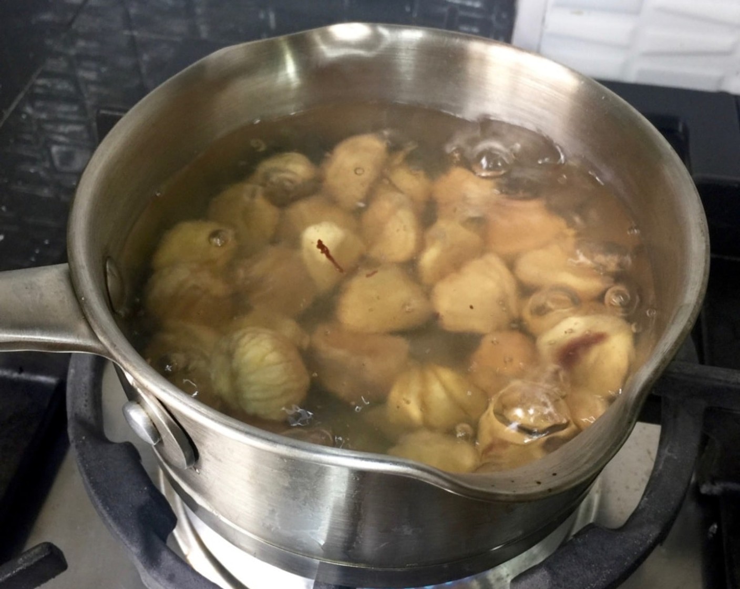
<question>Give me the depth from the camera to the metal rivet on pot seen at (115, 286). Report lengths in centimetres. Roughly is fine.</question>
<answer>About 30 centimetres.</answer>
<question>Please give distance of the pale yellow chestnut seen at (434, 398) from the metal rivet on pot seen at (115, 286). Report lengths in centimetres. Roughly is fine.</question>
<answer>About 9 centimetres.</answer>
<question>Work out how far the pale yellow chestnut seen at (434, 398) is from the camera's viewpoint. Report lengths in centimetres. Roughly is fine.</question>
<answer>About 29 centimetres.</answer>
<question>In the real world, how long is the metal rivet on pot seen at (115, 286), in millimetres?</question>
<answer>About 16 millimetres.</answer>
